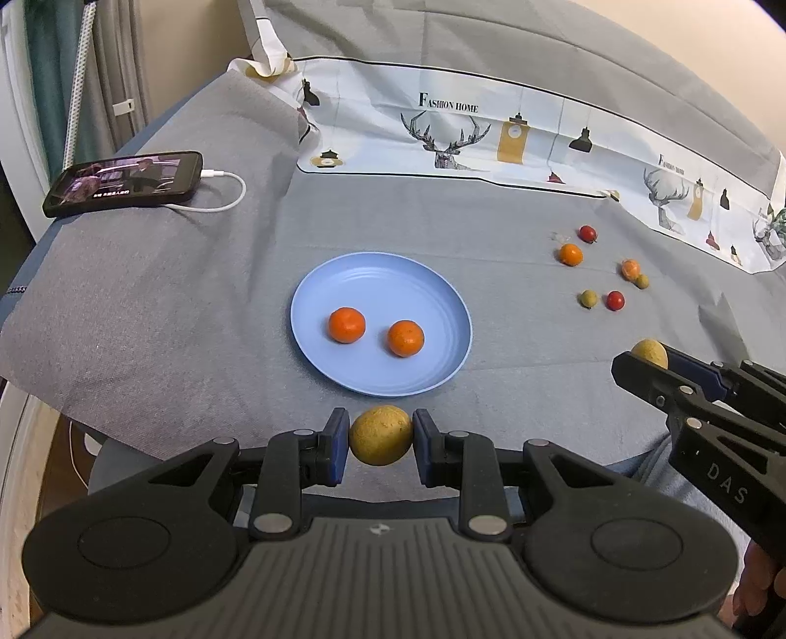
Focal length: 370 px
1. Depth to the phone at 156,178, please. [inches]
approximately 10.4 inches
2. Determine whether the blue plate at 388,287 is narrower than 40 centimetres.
yes
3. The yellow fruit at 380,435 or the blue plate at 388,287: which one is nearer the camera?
the yellow fruit
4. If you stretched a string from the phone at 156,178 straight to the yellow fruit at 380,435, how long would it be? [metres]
approximately 0.301 metres
